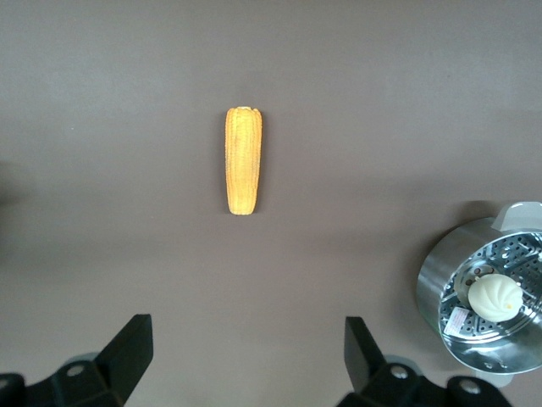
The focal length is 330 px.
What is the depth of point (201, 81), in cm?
47.2
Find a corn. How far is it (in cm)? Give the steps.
Pixel: (243, 120)
Opposite edges: (243, 107), (243, 214)
Span in the image = 214 - 107 = 107 px
Actual span: about 15.3 cm
Distance = focal length * actual span / span in the image = 330 * 15.3 / 107 = 47.2 cm
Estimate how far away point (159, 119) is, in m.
0.483
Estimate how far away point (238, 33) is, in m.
0.458
